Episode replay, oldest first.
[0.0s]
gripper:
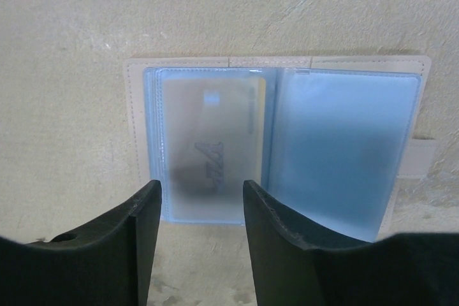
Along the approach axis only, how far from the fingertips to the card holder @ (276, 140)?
2.5 centimetres

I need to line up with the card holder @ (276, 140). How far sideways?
right 4.3 centimetres

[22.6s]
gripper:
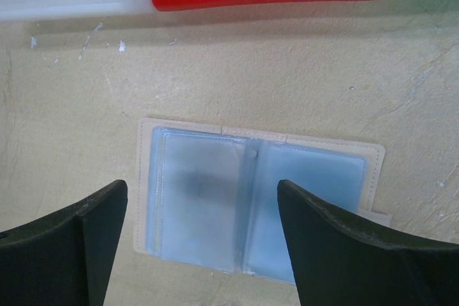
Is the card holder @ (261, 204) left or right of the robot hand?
right

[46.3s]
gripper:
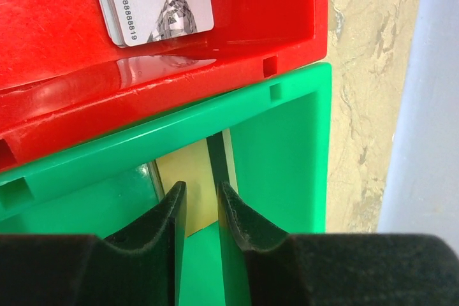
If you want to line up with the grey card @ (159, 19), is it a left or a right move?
left

